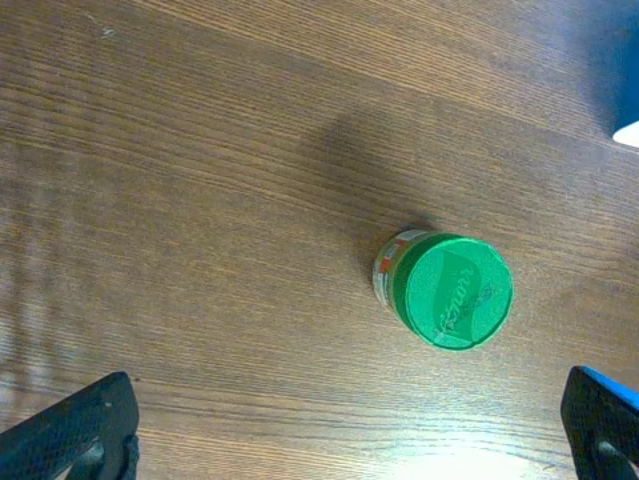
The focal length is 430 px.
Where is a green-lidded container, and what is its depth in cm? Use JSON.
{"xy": [441, 275], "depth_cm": 24.1}
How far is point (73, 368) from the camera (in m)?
0.289
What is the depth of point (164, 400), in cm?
30.1
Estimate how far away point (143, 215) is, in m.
0.290
